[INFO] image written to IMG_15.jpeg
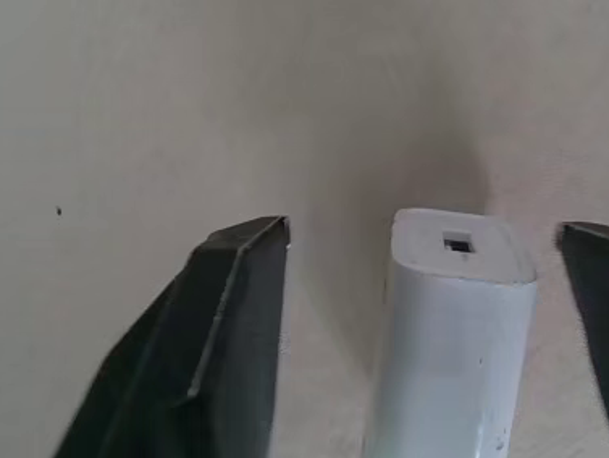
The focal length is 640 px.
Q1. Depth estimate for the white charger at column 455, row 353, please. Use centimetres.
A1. 9.9 centimeters

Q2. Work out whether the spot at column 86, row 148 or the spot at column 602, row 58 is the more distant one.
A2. the spot at column 86, row 148

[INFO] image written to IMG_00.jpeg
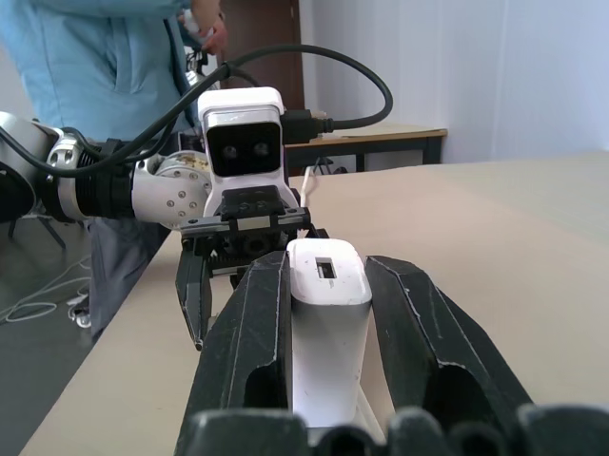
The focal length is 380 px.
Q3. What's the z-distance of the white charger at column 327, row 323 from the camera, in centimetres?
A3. 9.5 centimeters

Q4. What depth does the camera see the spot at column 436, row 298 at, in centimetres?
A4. 7.2 centimeters

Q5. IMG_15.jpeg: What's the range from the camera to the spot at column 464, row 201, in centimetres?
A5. 12.7 centimeters

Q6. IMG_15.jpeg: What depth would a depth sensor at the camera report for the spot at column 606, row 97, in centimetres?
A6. 11.8 centimeters

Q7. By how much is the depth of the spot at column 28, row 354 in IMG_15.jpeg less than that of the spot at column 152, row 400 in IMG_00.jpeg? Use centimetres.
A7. 2.5 centimeters

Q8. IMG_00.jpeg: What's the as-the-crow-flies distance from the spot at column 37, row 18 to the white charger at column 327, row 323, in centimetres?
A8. 97.1 centimeters

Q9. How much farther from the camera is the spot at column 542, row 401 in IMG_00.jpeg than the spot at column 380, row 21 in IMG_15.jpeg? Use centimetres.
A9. 5.0 centimeters

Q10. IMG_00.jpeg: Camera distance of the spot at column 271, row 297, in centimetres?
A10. 7.2 centimeters

